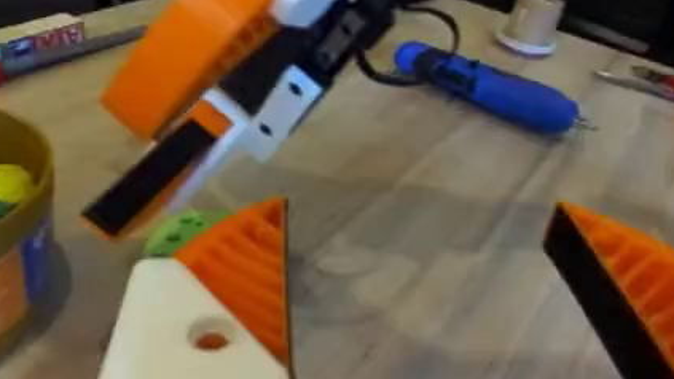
- Depth to the surface at (364, 5), please.
- Roughly 0.230 meters.
- Depth to the surface at (262, 80), please.
- Roughly 0.255 meters.
- Depth to the surface at (647, 346), please.
- Roughly 0.130 meters.
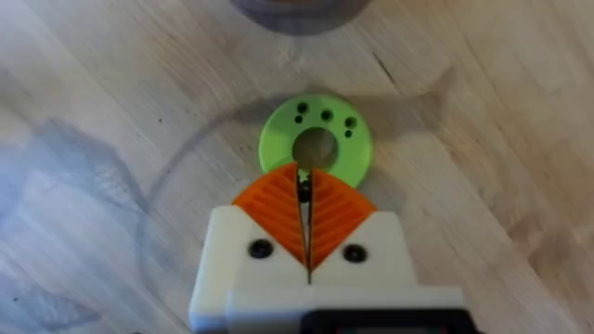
- Depth to the surface at (379, 165), please.
- Roughly 0.285 meters.
- Depth to the surface at (339, 301), please.
- Roughly 0.109 meters.
- Depth to the surface at (249, 23), please.
- Roughly 0.259 meters.
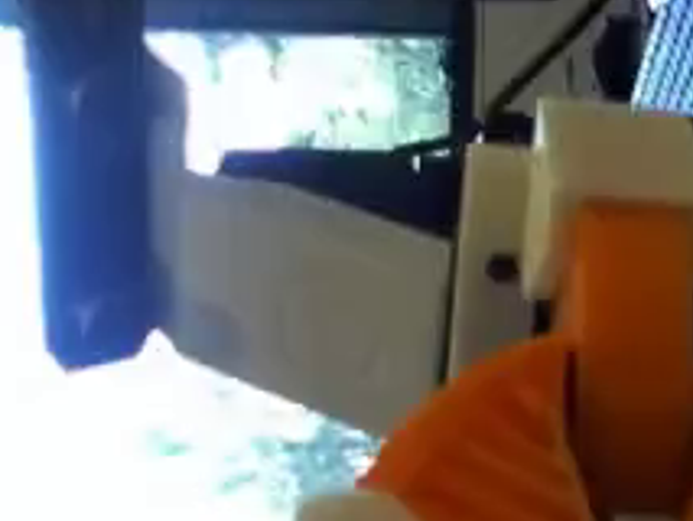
- Depth to the surface at (405, 229), please.
- Roughly 0.315 meters.
- Depth to the surface at (118, 281), please.
- Roughly 0.354 meters.
- Depth to the surface at (86, 467), please.
- Roughly 2.537 meters.
